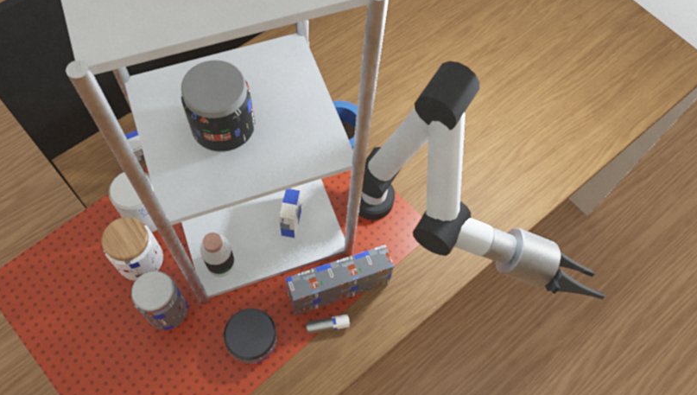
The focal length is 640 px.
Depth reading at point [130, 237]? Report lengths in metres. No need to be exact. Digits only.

1.02

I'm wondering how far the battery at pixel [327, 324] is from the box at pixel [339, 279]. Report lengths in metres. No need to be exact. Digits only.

0.09

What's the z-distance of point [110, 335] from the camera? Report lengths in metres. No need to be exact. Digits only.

1.05

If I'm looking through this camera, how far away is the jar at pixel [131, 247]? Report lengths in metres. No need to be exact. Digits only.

1.01

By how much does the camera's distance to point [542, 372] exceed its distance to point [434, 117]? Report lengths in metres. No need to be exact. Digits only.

1.02

